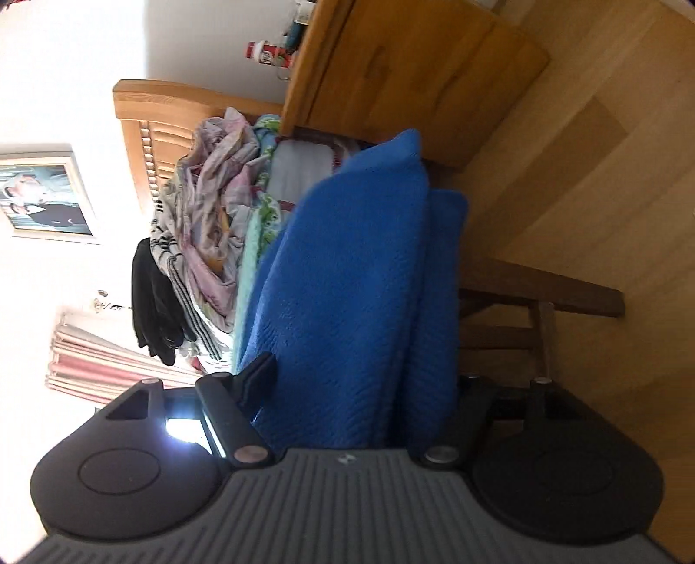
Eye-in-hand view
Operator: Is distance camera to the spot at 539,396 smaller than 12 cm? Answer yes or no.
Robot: Yes.
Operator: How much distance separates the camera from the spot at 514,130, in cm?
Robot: 62.7 cm.
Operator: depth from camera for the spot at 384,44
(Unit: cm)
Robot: 51.2 cm.
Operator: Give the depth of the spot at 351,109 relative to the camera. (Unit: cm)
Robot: 67.1 cm.
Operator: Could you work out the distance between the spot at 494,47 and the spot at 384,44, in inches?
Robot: 9.1 in.
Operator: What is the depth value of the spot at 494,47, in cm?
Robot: 49.0 cm.
